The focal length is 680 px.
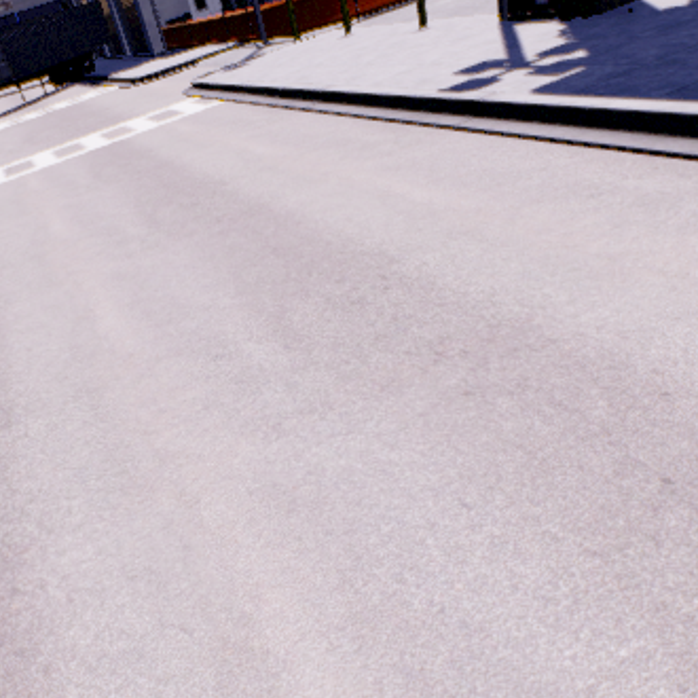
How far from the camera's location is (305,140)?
11891mm

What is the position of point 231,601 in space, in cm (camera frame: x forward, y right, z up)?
(322, -59, -127)

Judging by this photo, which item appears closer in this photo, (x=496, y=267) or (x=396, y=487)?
(x=396, y=487)

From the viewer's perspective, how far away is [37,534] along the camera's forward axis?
3.95m

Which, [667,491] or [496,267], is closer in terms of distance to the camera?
[667,491]

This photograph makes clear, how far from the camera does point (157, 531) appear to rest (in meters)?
3.78

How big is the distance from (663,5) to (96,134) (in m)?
14.0

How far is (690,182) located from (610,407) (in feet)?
11.4

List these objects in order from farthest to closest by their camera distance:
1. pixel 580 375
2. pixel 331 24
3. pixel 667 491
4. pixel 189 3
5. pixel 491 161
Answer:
pixel 189 3, pixel 331 24, pixel 491 161, pixel 580 375, pixel 667 491

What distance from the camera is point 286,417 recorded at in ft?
15.0

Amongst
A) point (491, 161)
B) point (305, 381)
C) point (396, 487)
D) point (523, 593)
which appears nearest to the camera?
point (523, 593)

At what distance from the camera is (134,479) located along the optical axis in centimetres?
428

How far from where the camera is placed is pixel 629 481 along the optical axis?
11.6 feet

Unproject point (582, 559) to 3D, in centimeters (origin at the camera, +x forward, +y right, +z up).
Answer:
(314, 102, -96)

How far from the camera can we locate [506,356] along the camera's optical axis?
15.6 feet

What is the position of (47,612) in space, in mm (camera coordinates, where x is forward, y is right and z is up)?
(3346, -1636, -1431)

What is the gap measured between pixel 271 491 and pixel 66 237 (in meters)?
7.74

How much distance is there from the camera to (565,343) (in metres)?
4.74

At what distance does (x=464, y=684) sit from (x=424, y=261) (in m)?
4.29

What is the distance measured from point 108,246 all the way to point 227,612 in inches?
281

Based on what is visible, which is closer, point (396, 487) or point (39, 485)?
point (396, 487)

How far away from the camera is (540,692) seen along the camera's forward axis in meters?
2.60

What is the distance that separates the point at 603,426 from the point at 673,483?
0.54 meters
